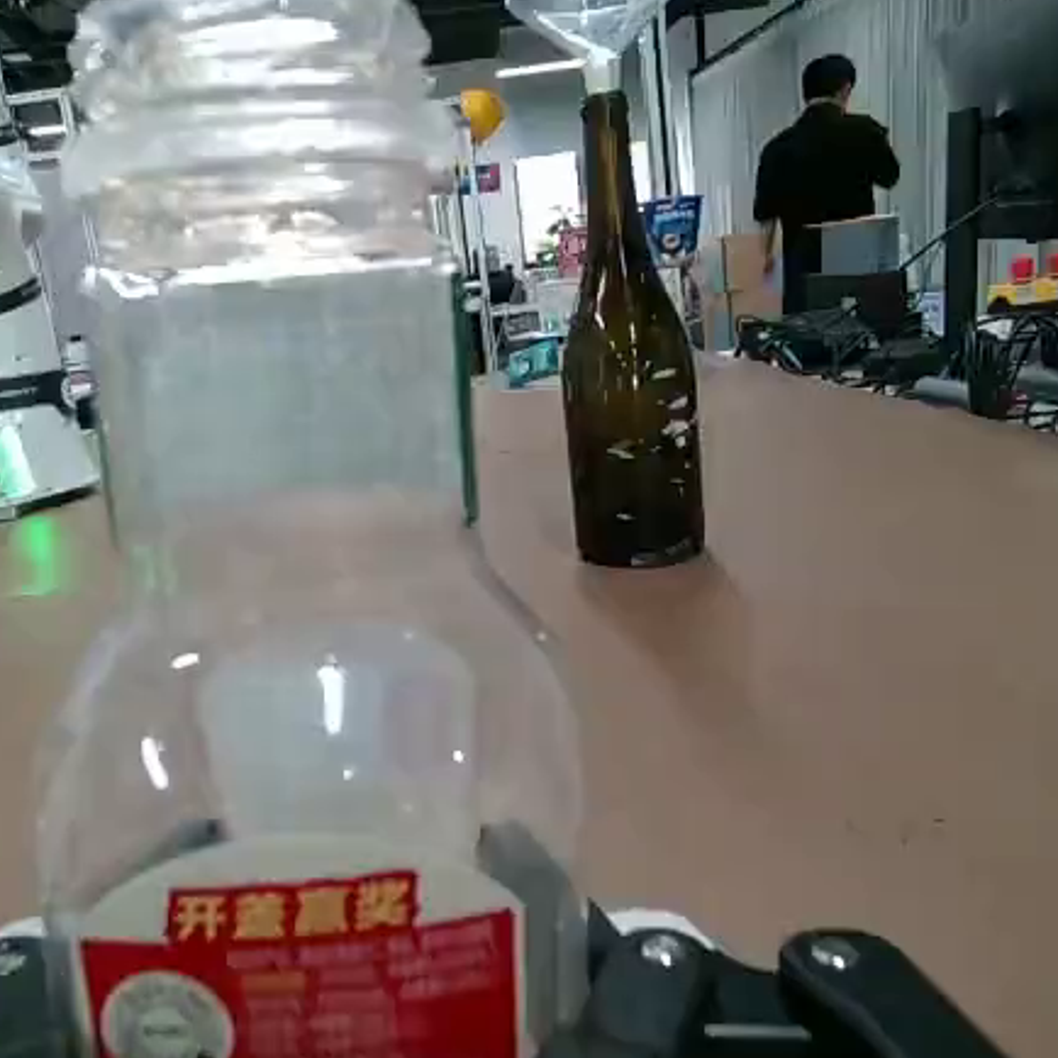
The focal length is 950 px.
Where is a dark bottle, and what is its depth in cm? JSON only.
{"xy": [632, 398], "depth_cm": 59.1}
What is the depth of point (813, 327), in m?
1.393
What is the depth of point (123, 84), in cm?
10.3
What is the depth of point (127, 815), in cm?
10.1
